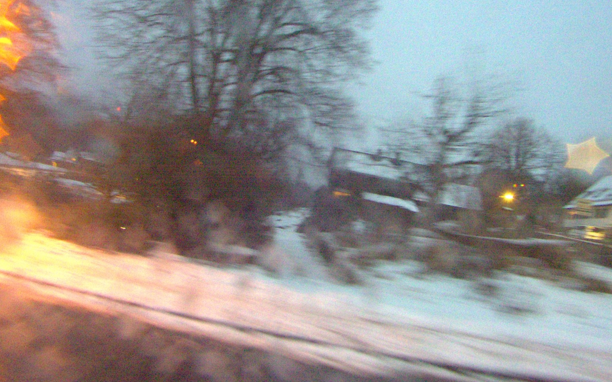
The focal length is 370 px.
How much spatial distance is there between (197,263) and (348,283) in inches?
145

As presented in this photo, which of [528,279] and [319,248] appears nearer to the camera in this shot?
[528,279]

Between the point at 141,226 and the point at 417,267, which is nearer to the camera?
the point at 141,226

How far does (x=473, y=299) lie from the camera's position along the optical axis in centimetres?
632

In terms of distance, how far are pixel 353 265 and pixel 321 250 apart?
9.30 meters

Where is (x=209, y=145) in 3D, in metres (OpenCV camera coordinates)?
(-2.14, -0.96, 8.22)

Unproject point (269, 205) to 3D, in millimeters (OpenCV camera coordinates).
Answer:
(-897, 328, 8851)

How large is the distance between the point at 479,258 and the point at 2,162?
14604mm

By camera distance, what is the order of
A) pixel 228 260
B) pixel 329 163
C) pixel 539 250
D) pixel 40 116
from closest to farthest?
pixel 228 260
pixel 539 250
pixel 40 116
pixel 329 163

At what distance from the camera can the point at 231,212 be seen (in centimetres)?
735

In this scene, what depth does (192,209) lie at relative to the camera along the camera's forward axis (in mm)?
8180

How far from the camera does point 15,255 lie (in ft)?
21.4

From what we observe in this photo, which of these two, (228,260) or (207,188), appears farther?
(207,188)

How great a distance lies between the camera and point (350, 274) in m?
9.33

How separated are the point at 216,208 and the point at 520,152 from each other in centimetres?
703

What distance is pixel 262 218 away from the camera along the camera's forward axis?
865 centimetres

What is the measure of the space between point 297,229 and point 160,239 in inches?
1341

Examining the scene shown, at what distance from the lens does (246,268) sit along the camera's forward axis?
6924mm

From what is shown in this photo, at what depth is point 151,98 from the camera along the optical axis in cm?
770

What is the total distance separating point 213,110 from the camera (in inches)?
292

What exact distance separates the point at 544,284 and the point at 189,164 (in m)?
7.33

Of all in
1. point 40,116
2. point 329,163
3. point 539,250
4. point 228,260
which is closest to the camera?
point 228,260

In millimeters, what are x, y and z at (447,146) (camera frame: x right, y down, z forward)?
(5913, -1782, 15765)
